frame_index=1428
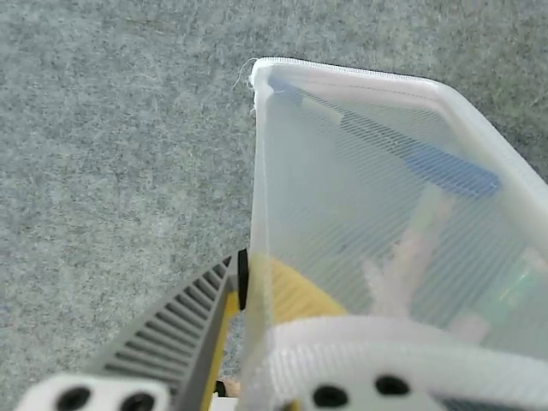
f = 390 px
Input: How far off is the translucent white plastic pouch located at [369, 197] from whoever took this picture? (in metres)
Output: 0.174 m, roughly.
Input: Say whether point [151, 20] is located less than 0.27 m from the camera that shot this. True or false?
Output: True
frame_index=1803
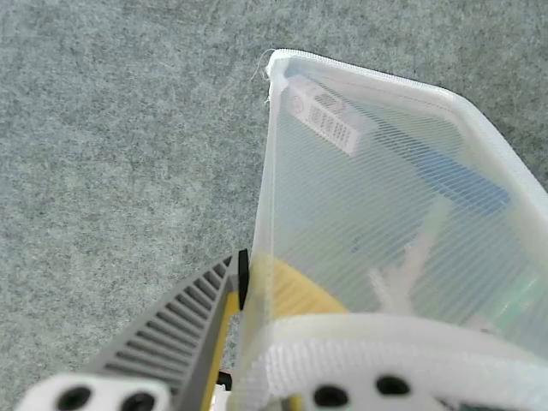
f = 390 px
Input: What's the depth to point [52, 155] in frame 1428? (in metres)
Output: 0.192 m.
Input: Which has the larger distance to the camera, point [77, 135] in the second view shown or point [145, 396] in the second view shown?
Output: Point [77, 135] in the second view shown lies farther out.
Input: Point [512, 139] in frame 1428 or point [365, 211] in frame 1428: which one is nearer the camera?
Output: Point [365, 211] in frame 1428, I think.
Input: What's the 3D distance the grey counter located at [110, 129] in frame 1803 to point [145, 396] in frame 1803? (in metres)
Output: It's about 0.150 m.
